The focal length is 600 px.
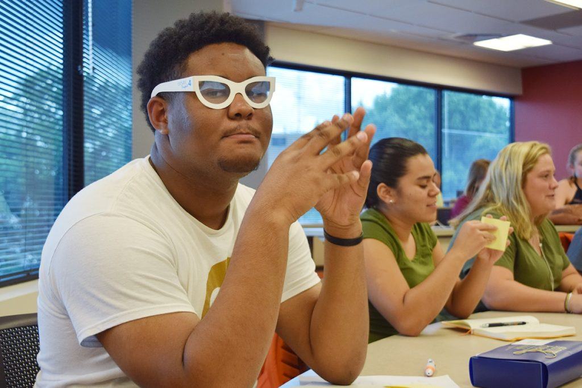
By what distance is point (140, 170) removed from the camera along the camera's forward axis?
126 cm

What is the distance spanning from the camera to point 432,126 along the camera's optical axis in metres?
8.66

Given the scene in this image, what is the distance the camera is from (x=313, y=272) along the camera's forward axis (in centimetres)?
152

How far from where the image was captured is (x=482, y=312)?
2.40 m

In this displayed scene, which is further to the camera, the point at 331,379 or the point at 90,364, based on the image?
the point at 331,379

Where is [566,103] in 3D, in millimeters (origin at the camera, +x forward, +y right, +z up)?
(8742, 4035, 1324)

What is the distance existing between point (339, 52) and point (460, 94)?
8.11 ft

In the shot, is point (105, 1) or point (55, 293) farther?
point (105, 1)

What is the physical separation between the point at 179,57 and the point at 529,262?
187cm

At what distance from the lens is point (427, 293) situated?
1.92 meters

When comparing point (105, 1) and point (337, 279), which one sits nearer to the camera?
point (337, 279)

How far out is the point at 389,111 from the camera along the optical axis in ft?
27.0

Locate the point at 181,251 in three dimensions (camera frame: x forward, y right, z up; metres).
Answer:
(1.17, -0.22, -0.11)

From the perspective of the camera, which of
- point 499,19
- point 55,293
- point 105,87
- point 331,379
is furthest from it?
point 499,19

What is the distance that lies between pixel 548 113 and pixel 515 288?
7522mm

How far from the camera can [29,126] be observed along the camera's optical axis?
278cm

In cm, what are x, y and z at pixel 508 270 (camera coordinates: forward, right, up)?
(243, 89, -31)

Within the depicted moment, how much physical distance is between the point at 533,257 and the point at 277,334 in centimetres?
155

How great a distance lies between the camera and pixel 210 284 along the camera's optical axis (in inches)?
48.3

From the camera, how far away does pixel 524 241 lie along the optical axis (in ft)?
8.55

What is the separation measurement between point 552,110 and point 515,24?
9.53 ft

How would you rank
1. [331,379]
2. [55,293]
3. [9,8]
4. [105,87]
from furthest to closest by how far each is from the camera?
[105,87] > [9,8] > [331,379] > [55,293]

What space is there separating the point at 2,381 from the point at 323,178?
687 mm
